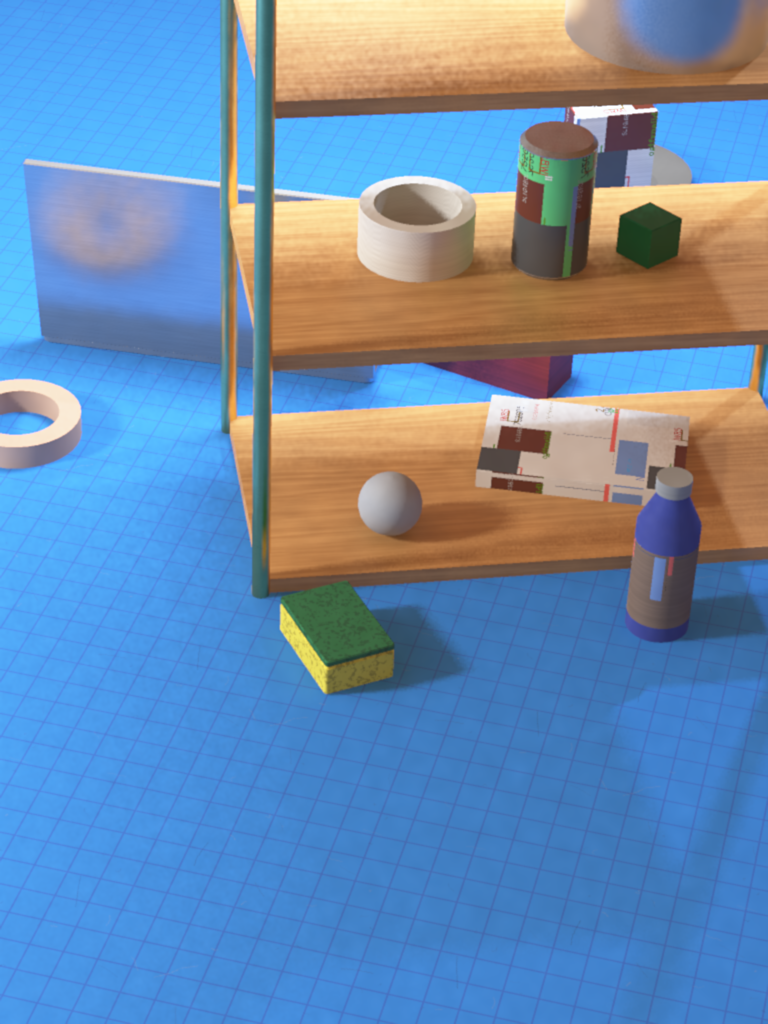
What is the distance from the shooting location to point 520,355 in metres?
2.058

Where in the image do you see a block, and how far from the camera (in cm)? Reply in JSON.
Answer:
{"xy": [648, 235], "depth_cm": 214.0}

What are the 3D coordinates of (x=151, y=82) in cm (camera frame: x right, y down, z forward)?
(-27.6, -51.1, 296.6)

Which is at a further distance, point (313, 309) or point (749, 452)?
point (749, 452)

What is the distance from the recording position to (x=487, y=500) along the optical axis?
226.0 centimetres

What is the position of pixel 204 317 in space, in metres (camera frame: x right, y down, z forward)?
(-0.174, -0.189, 2.420)

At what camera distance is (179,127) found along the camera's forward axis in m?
2.873

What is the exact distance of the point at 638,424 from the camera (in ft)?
7.670

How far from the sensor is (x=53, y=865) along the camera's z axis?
6.153 feet

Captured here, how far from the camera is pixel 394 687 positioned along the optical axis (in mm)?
2061

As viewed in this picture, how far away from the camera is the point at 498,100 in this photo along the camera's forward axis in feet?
6.295

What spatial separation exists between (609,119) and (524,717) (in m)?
0.792

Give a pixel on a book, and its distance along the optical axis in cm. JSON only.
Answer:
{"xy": [578, 449], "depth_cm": 230.0}

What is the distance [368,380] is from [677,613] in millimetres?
473

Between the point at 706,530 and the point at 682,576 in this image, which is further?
the point at 706,530

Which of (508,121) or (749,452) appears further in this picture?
(508,121)

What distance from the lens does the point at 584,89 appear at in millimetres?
1926

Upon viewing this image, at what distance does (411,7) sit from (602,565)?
1.694 feet

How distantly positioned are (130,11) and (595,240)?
3.703ft
